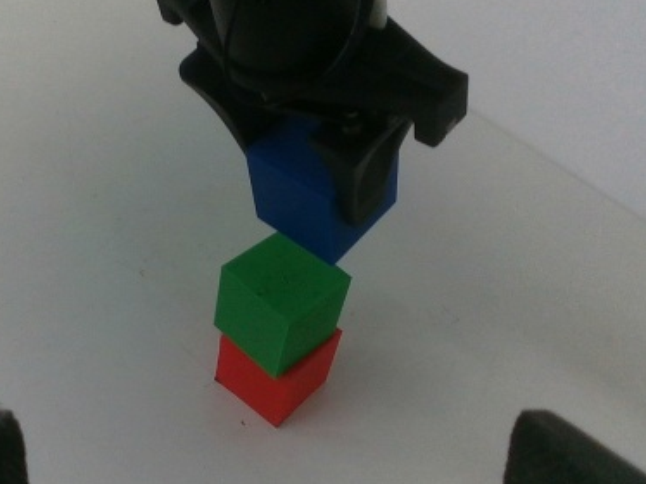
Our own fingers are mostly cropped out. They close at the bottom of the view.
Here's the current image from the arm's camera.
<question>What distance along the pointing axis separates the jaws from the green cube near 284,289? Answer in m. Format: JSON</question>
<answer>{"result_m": 0.265}</answer>
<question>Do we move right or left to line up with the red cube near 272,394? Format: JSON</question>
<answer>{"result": "right"}</answer>
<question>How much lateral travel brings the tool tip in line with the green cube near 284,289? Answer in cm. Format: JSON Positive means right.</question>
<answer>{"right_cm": 2.4}</answer>
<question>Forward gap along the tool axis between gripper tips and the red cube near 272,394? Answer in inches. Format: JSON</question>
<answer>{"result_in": 11.3}</answer>
